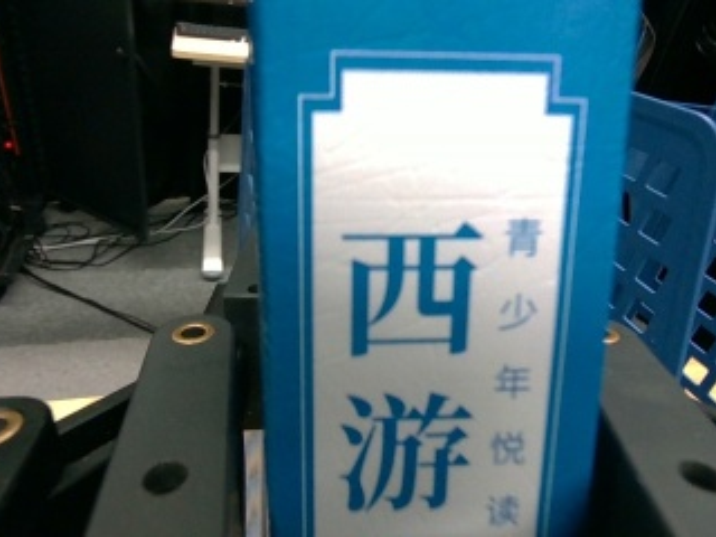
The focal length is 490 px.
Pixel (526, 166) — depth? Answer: Close to 0.05 meters.
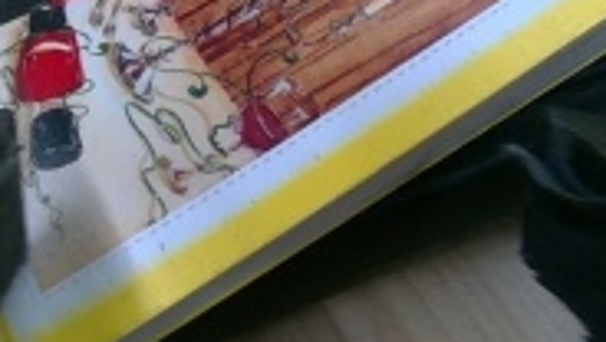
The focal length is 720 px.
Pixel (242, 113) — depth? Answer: Close to 0.12 meters.
